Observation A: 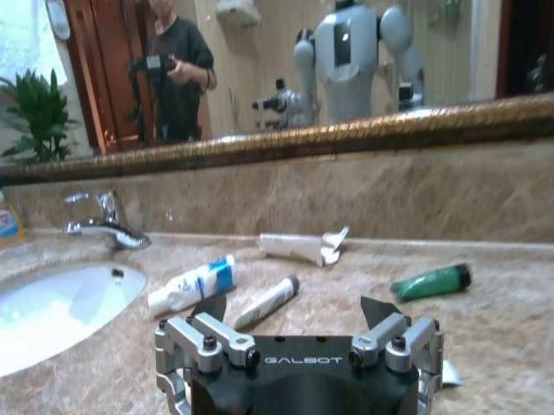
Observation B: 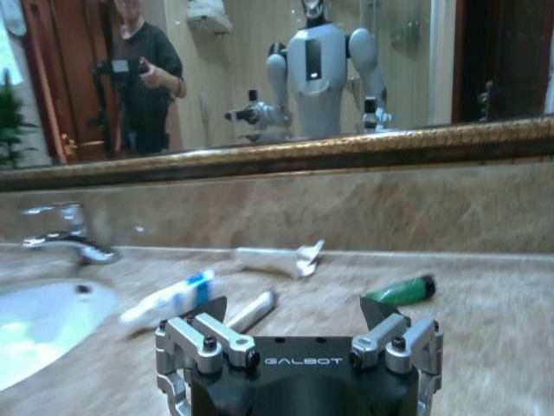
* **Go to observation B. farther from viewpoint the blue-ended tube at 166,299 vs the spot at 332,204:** The spot at 332,204
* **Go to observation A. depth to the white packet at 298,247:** 51.0 cm
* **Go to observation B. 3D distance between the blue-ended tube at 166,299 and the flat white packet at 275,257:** 19.2 cm
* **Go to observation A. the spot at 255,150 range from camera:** 60.3 cm
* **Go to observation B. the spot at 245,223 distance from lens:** 63.3 cm
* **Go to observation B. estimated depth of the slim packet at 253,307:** 42.4 cm
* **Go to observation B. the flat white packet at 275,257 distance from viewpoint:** 52.2 cm
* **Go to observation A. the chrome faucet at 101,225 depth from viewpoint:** 67.2 cm
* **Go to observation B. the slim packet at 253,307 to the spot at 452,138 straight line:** 39.0 cm
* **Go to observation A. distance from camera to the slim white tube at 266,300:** 40.2 cm
